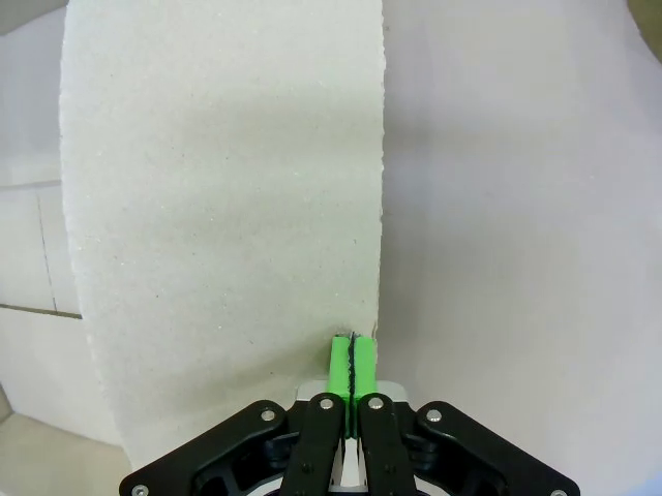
Of the spot at column 156, row 224 and the spot at column 628, row 295, the camera is farther from the spot at column 628, row 295.
The distance of the spot at column 156, row 224 from the spot at column 487, row 158 is about 0.161 meters.
Of the pair the spot at column 593, row 50 and the spot at column 37, row 321, the one farther out is the spot at column 37, row 321.
The distance from the spot at column 628, row 295 to the spot at column 37, row 321 is 0.428 meters.
The camera is separated from the spot at column 487, row 158 by 0.182 meters.
The depth of the spot at column 617, row 390 is 0.215 meters.
